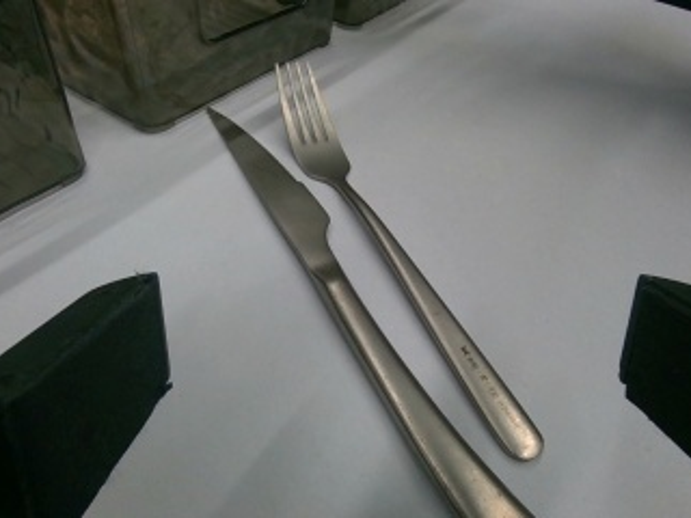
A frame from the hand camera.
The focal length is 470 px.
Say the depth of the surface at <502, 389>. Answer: 151 millimetres
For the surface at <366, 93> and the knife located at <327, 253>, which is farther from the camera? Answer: the surface at <366, 93>
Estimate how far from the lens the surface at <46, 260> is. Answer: 166 millimetres
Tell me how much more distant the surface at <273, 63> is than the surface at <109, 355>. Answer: 197 millimetres
